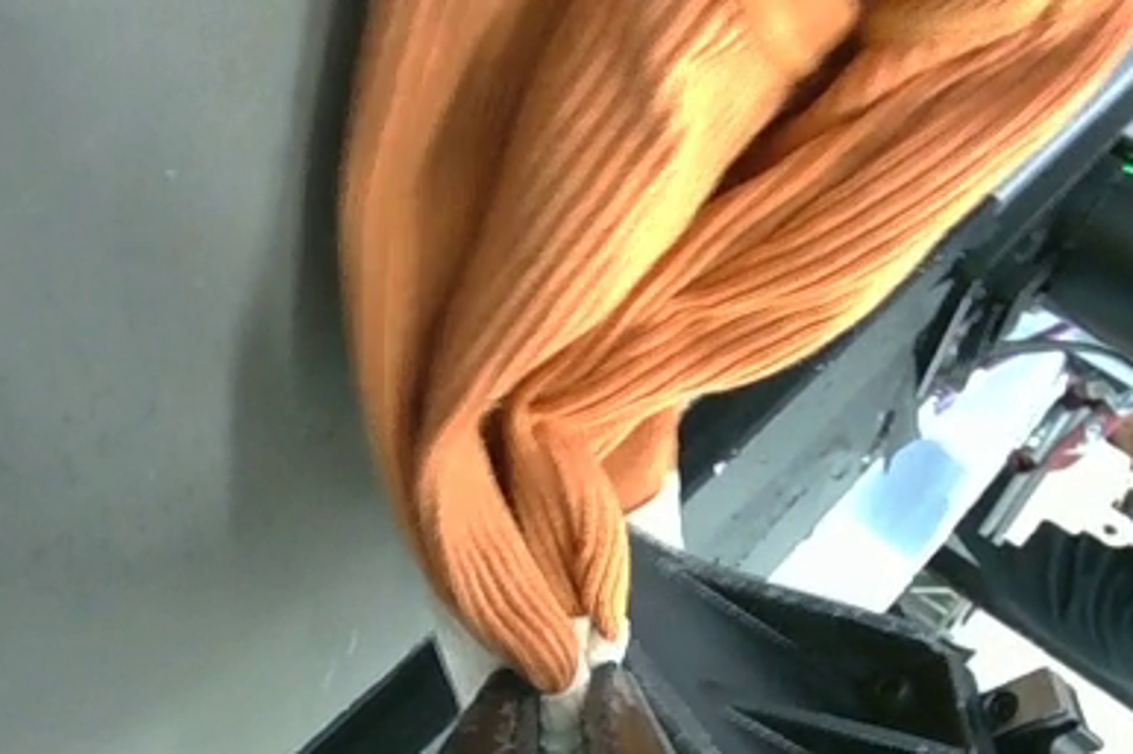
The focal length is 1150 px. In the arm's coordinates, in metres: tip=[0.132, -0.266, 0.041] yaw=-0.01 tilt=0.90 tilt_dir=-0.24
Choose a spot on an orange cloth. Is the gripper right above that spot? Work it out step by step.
Orange cloth: at (691, 89)
Going straight down, the gripper lands at: (363, 545)
Gap right in the picture ≈ 0.034 m
Gap up in the picture ≈ 0.066 m
Picture right, in the arm's axes = (cos(yaw), sin(yaw)) = (cos(-0.01), sin(-0.01)) = (1.000, -0.010)
Picture up, in the arm's axes = (-sin(yaw), cos(yaw)) = (0.010, 1.000)
Move = gap right · picture right + gap up · picture up = 0.034 · (1.000, -0.010) + 0.066 · (0.010, 1.000) = (0.035, 0.066) m
New position = tip + move = (0.132, -0.266) + (0.035, 0.066) = (0.167, -0.200) m
Length of the move = √(0.035² + 0.066²) = 0.075 m
Lined up (within 0.02 m)? 0.075 ≥ 0.02, so no
